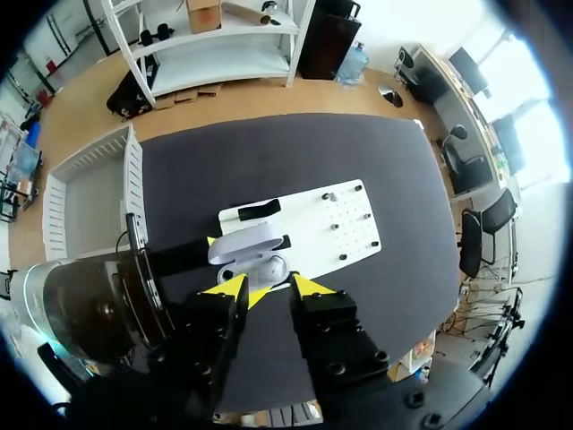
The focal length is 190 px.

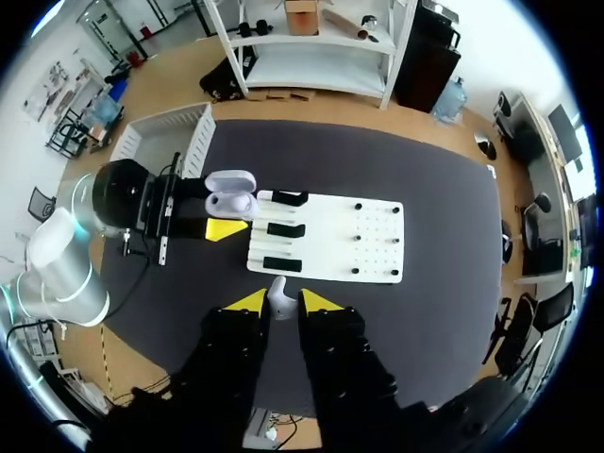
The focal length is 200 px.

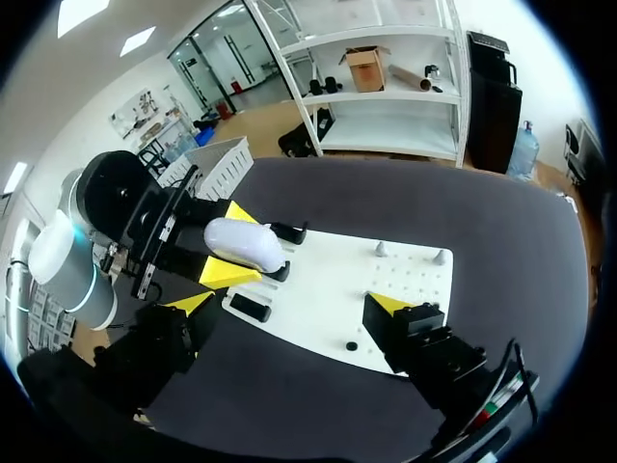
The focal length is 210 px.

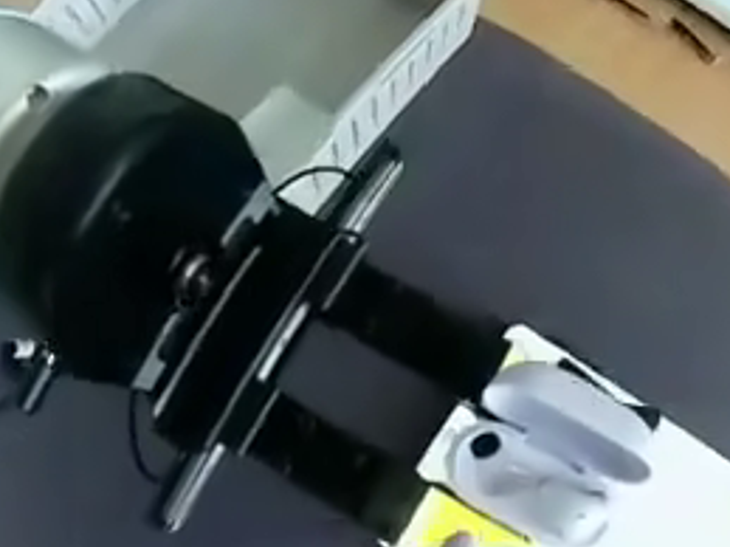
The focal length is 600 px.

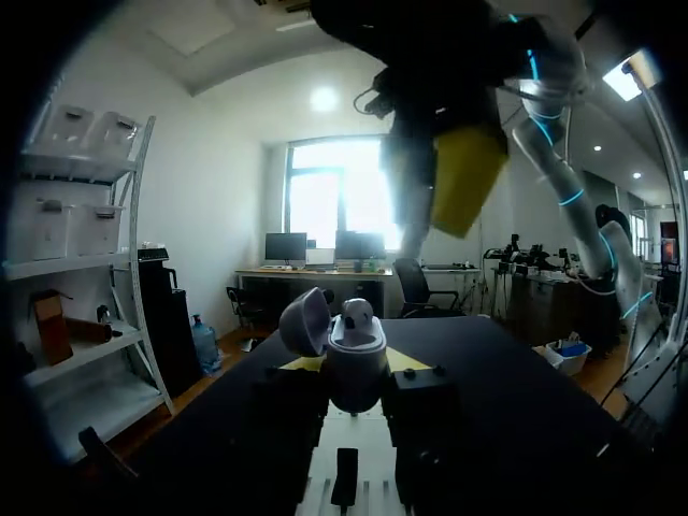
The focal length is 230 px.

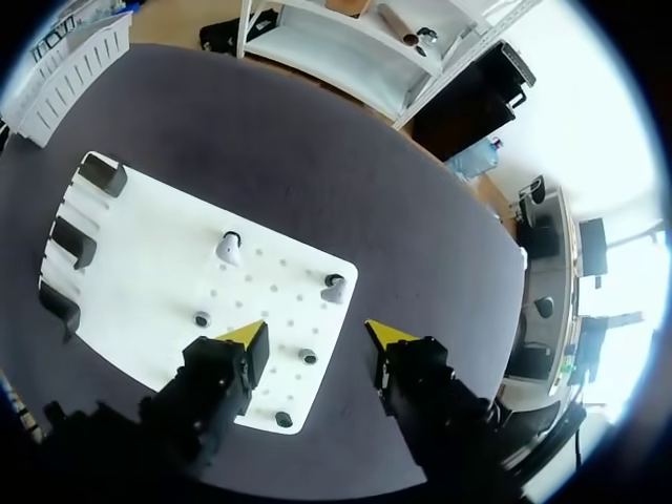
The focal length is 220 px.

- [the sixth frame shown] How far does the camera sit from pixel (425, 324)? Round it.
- It's 20 centimeters away.
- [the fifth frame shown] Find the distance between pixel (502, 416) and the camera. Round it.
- It's 22 centimeters away.
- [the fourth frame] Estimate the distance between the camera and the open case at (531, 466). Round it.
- Close to 14 centimeters.
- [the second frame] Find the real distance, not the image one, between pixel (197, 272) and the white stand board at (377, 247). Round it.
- Straight line: 36 centimeters.
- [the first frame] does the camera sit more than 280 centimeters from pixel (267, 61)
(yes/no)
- no
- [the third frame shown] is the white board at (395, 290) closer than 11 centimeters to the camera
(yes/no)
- no
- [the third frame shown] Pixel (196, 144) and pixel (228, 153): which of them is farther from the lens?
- My answer is pixel (196, 144).
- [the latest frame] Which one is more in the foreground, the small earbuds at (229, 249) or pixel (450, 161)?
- That would be the small earbuds at (229, 249).
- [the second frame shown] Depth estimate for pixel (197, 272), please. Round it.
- I'd estimate 37 centimeters.
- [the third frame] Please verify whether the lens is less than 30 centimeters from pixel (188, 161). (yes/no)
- no
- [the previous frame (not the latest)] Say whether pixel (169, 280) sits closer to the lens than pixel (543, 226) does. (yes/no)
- yes
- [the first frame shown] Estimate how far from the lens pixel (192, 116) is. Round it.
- I'd estimate 118 centimeters.
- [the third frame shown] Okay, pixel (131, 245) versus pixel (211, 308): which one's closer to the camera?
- The closer one is pixel (211, 308).
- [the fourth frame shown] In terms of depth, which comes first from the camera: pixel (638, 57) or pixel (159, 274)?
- Pixel (159, 274).
